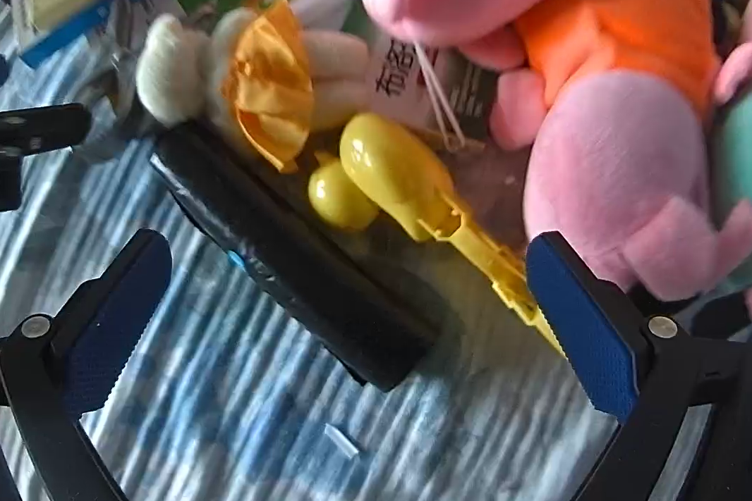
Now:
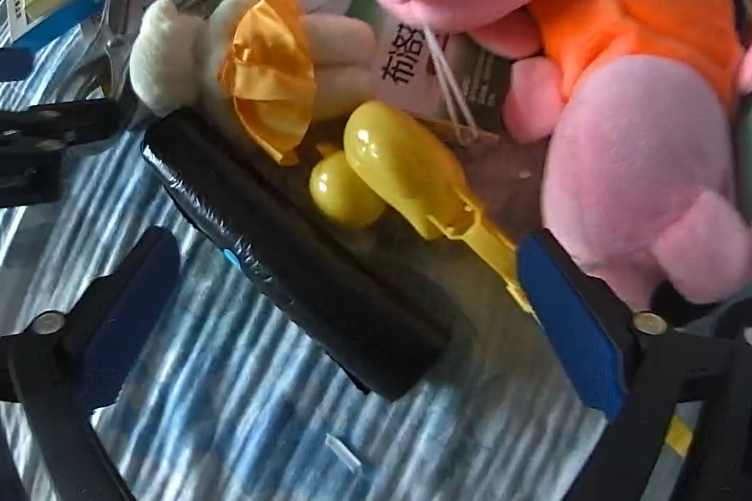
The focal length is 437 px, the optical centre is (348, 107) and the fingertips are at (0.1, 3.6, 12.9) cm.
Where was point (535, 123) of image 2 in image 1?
[519, 132]
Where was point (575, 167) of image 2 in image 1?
[553, 175]
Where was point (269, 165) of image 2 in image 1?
[271, 172]
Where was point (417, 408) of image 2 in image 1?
[410, 398]
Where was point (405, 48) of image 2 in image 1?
[398, 62]
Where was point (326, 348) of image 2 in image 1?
[325, 342]
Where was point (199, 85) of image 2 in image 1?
[203, 98]
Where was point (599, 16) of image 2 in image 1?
[579, 32]
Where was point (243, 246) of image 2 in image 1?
[247, 248]
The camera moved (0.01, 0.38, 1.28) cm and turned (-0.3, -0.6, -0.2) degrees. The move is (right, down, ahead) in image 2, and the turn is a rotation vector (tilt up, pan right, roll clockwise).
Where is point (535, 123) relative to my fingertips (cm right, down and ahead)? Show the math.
Same point in image 1: (519, 132)
Lens distortion: too large to triangulate
Depth by eye ≈ 17.6 cm
Right of the camera ≈ 8.0 cm
Down from the camera ≈ 0.7 cm
Offset = (right, down, depth) - fingertips = (8.0, 0.7, 17.6) - (0.1, 3.6, 12.9) = (7.9, -2.9, 4.7) cm
Between the fingers? no
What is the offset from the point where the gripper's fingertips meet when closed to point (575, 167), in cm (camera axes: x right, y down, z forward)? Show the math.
Same point in image 1: (553, 175)
Lens distortion: too large to triangulate
Depth by eye ≈ 12.0 cm
Right of the camera ≈ 7.0 cm
Down from the camera ≈ 1.8 cm
Offset = (right, down, depth) - fingertips = (7.0, 1.8, 12.0) - (0.1, 3.6, 12.9) = (6.9, -1.8, -0.9) cm
Between the fingers? no
